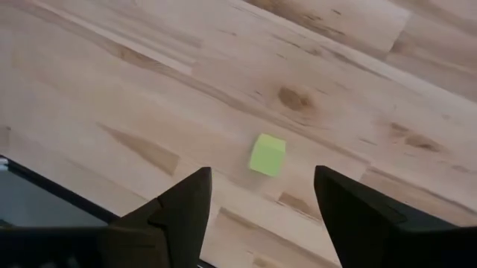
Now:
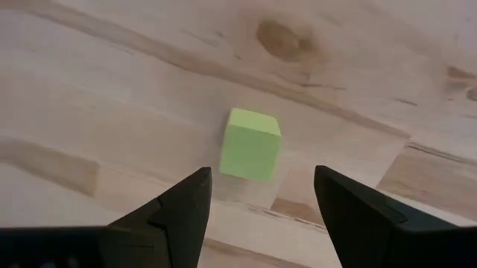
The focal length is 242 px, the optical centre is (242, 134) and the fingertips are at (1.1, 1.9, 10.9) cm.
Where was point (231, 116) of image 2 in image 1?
[259, 137]
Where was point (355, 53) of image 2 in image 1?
[335, 110]
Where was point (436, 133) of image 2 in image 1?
[387, 163]
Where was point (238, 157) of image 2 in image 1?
[259, 160]
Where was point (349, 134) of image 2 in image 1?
[331, 157]
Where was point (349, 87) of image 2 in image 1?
[331, 128]
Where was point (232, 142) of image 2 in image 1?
[257, 153]
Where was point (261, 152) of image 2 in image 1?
[272, 158]
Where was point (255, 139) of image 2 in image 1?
[269, 151]
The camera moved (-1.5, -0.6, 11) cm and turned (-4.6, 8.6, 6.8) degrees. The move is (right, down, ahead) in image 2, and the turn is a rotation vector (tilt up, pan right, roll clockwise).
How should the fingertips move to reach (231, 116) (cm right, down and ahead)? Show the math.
In image 1: (259, 137)
Lens distortion: small
Without the rotation = (259, 137) rotated by (4.6, -8.6, -6.8) degrees = (222, 118)
Disparity in x = 222 − 231 = -9 px, too small to triangulate
Estimated depth ≈ 13.9 cm
Right of the camera = (x − centre x) × depth ÷ focal length = (231 − 242) × 13.9 ÷ 242 = -0.6 cm
Down from the camera = (y − centre y) × depth ÷ focal length = (116 − 134) × 13.9 ÷ 242 = -1.0 cm
Offset = (right, down, depth) − fingertips = (-0.6, -1.0, 13.9) − (1.1, 1.9, 10.9) = (-1.7, -2.9, 3.0) cm
Between the fingers? no
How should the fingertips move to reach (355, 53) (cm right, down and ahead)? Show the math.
In image 1: (335, 110)
Lens distortion: small
Without the rotation = (335, 110) rotated by (4.6, -8.6, -6.8) degrees = (292, 83)
Disparity in x = 292 − 355 = -63 px
Pixels from centre = 292 − 242 = 50 px
Depth = (focal length × move right − pixels from centre × move ahead) ÷ disparity = (242 × (-1.5) − 50 × 11) ÷ (-63) = (-363 − 550) ÷ (-63) = -913 ÷ (-63) = 14.5 cm
Right of the camera = (x − centre x) × depth ÷ focal length = (355 − 242) × 14.5 ÷ 242 = 6.8 cm
Down from the camera = (y − centre y) × depth ÷ focal length = (53 − 134) × 14.5 ÷ 242 = -4.9 cm
Offset = (right, down, depth) − fingertips = (6.8, -4.9, 14.5) − (1.1, 1.9, 10.9) = (5.7, -6.8, 3.6) cm
Between the fingers? no
